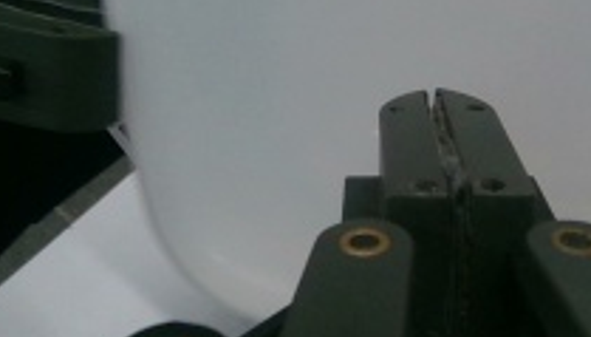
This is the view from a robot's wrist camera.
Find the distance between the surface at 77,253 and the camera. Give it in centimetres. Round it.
53
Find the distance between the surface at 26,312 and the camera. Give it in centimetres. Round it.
51
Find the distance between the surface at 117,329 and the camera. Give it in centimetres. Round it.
47
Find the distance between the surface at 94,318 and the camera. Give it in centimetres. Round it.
49
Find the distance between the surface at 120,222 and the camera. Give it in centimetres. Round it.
54
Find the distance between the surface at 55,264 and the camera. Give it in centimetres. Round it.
54
